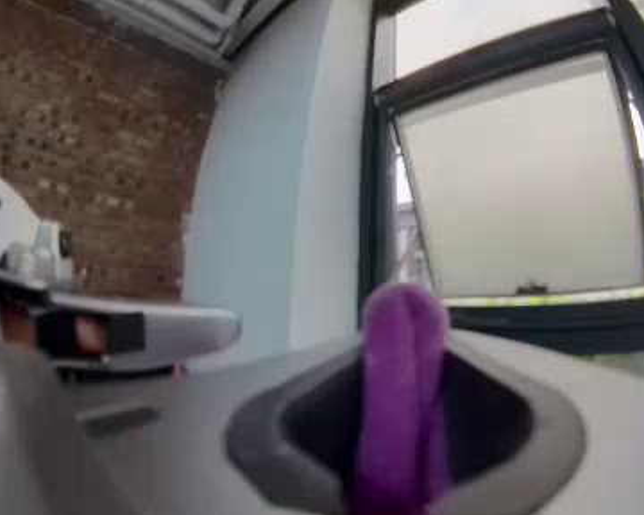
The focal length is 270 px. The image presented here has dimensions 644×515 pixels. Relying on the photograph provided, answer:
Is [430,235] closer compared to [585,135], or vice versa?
[585,135]

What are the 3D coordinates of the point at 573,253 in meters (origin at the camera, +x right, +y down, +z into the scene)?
(0.752, 0.021, 0.594)

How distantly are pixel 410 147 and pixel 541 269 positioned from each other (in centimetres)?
65.0

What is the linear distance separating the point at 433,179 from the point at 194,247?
3.868 feet

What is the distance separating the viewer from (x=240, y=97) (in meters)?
1.23

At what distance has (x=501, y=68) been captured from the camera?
519 millimetres

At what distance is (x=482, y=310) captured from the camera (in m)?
0.56

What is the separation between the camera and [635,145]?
35.8cm

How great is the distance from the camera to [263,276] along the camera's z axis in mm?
789

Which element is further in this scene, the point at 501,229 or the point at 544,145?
the point at 501,229

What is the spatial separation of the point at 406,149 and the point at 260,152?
0.54m

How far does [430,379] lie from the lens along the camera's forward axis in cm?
8.6

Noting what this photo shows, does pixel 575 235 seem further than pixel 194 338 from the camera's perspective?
Yes

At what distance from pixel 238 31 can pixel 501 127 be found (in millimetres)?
1669

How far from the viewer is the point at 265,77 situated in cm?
103.6

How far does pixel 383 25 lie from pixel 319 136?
0.73 meters

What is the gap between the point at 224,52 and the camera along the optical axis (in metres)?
1.54

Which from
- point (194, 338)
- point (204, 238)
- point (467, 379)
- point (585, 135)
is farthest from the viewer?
point (204, 238)

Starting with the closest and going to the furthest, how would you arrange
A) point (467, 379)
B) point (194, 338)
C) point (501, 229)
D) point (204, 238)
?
1. point (467, 379)
2. point (194, 338)
3. point (501, 229)
4. point (204, 238)

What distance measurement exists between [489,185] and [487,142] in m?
0.15

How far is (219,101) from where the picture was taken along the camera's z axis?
155.4 cm

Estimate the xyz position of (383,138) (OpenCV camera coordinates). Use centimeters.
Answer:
(19.5, -40.0, 83.1)

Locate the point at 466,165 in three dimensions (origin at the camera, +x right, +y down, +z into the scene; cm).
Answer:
(47.8, -30.7, 77.8)
